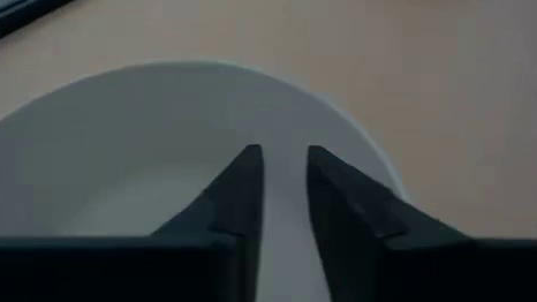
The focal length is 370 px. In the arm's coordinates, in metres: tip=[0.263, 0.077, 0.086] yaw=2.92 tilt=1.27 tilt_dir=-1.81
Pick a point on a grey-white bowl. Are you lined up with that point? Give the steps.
Grey-white bowl: pixel (116, 166)
Going straight down, the gripper lands: below the picture
Gap right in the picture ≈ -0.083 m
Gap up in the picture ≈ 0.063 m
Picture right, in the arm's axes = (cos(yaw), sin(yaw)) = (cos(2.92), sin(2.92)) = (-0.976, 0.220)
Picture up, in the arm's axes = (-sin(yaw), cos(yaw)) = (-0.220, -0.976)
Move = gap right * picture right + gap up * picture up = -0.083 * (-0.976, 0.220) + 0.063 * (-0.220, -0.976) = (0.067, -0.080) m
Target = tip + move = (0.263, 0.077) + (0.067, -0.080) = (0.330, -0.003) m
Distance to move = sqrt(0.067^2 + (-0.080)^2) = 0.104 m
Lined up (within 0.02 m)? 0.104 >= 0.02, so no
